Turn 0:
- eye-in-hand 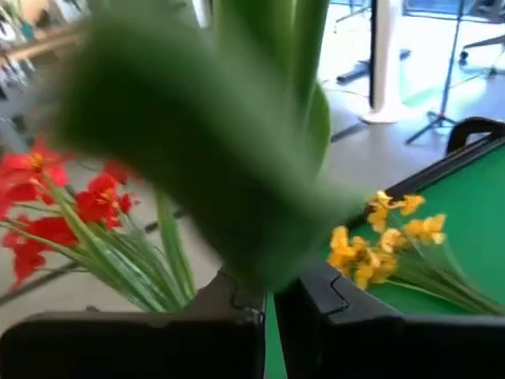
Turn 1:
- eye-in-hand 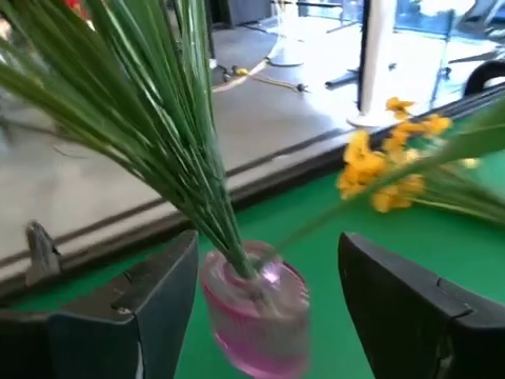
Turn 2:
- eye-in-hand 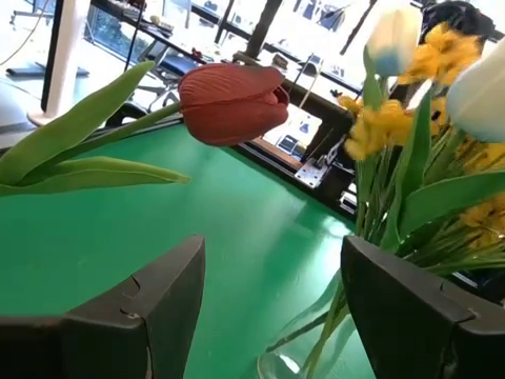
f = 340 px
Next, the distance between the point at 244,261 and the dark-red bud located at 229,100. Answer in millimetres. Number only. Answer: 365
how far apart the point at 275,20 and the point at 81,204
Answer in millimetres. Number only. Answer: 923
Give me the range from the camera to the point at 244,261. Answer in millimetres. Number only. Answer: 468
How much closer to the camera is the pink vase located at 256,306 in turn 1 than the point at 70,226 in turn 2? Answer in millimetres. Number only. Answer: 221
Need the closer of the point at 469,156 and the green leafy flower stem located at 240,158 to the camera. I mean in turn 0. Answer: green leafy flower stem located at 240,158
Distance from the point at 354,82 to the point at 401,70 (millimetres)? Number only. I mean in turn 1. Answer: 553
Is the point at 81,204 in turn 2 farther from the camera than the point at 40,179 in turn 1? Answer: no
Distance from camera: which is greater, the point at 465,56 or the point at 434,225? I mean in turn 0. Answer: point at 465,56
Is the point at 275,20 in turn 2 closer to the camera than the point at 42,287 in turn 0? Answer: yes
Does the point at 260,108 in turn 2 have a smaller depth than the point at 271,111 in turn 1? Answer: yes
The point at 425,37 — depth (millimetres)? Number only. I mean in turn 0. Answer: 3314
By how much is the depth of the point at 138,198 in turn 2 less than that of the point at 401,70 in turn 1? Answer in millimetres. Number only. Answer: 2698
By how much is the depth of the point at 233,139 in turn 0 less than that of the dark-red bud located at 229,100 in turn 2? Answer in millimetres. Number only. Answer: 67
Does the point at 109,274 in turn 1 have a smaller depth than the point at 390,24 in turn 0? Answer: yes
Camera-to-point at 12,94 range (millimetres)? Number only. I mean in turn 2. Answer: 2337
